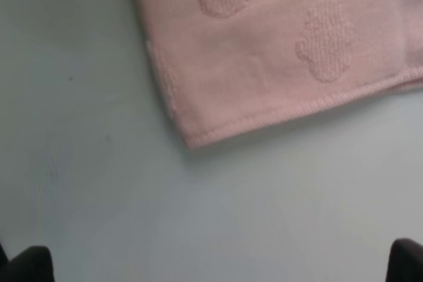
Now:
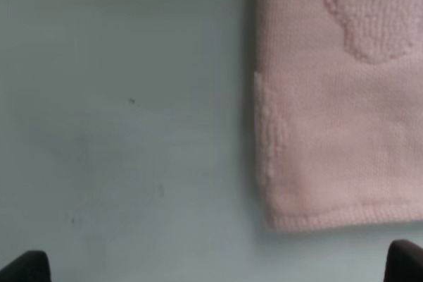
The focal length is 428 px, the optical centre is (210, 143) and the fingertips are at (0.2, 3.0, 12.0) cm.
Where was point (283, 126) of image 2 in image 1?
[174, 73]
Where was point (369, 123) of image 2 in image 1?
[234, 59]
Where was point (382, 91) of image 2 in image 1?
[237, 35]
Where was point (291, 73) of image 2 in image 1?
[169, 36]
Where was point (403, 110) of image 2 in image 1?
[255, 46]
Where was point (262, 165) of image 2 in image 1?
[167, 103]
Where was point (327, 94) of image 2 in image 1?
[199, 45]
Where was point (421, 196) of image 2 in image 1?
[284, 103]
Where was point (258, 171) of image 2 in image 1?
[166, 108]
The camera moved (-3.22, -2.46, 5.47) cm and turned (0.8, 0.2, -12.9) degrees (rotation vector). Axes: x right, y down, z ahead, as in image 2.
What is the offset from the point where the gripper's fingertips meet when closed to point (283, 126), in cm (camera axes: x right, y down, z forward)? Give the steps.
Same point in image 1: (174, 73)
Lens distortion: small
Corrected for the turn = (174, 73) rotated by (-0.8, -0.2, 12.9) degrees = (188, 73)
Shift in x = 188 - 283 = -95 px
Pixels from centre = 188 - 210 = -22 px
Depth = (focal length · move right - pixels from centre · move ahead) / shift = (428 · (-3.22) - (-22) · 5.47) / (-95) = (-1378.16 - (-120.34)) / (-95) = -1257.82 / (-95) = 13.2 cm
Right of the camera = (x - centre x) · depth / focal length = (283 - 210) · 13.2 / 428 = 2.3 cm
Down from the camera = (y - centre y) · depth / focal length = (126 - 143) · 13.2 / 428 = -0.5 cm
From the fingertips = (right, down, depth) - fingertips = (2.3, -0.5, 13.2) - (0.2, 3.0, 12.0) = (2.1, -3.5, 1.2) cm
Between the fingers? no
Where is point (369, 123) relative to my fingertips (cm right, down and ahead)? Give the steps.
Same point in image 1: (234, 59)
Lens distortion: small
Corrected for the turn = (234, 59) rotated by (-0.8, -0.2, 12.9) degrees = (250, 72)
Shift in x = 250 - 369 = -119 px
Pixels from centre = 250 - 210 = 40 px
Depth = (focal length · move right - pixels from centre · move ahead) / shift = (428 · (-3.22) - 40 · 5.47) / (-119) = (-1378.16 - 218.8) / (-119) = -1596.96 / (-119) = 13.4 cm
Right of the camera = (x - centre x) · depth / focal length = (369 - 210) · 13.4 / 428 = 5.0 cm
Down from the camera = (y - centre y) · depth / focal length = (123 - 143) · 13.4 / 428 = -0.6 cm
From the fingertips = (right, down, depth) - fingertips = (5.0, -0.6, 13.4) - (0.2, 3.0, 12.0) = (4.8, -3.6, 1.4) cm
Between the fingers? no
